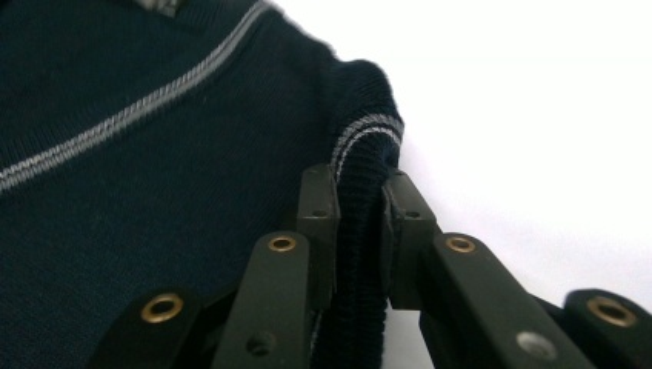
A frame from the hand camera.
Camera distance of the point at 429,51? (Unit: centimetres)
The distance from the camera to the point at 429,51 is 17.1 centimetres.
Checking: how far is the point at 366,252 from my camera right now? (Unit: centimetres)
The point at 366,252 is at a depth of 9.3 centimetres.
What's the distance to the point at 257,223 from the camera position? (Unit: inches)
The point at 257,223 has a depth from the camera of 3.9 inches.
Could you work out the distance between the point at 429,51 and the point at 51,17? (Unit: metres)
Straight-line distance, the point at 429,51 to the point at 51,17: 0.182 metres.
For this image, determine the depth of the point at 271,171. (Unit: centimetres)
In camera coordinates, the point at 271,171 has a depth of 10.9 centimetres.
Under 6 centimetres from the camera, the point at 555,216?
No.
